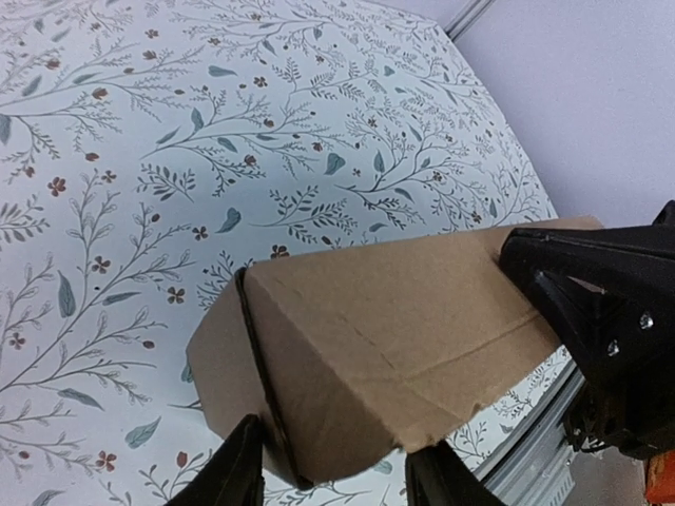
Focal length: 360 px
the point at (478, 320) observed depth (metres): 0.11
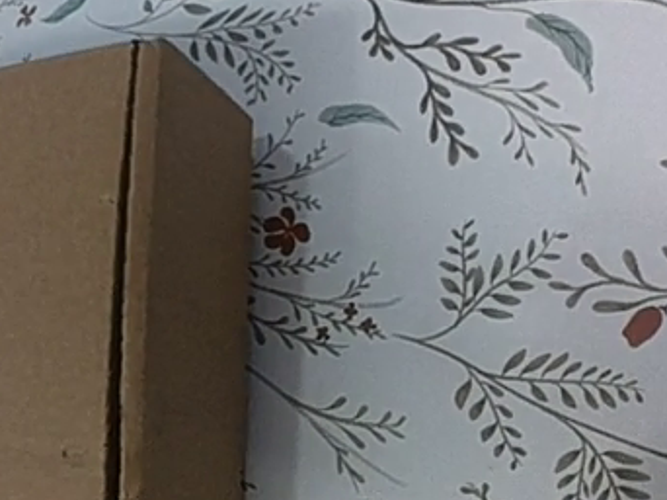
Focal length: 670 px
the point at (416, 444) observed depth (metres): 0.17
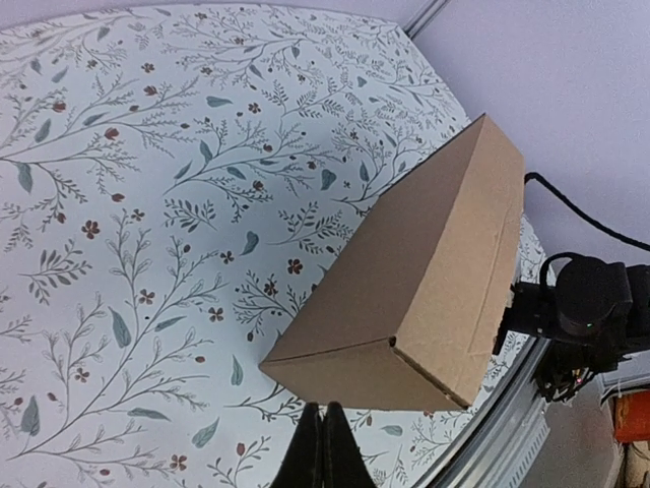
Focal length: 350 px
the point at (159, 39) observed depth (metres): 0.37
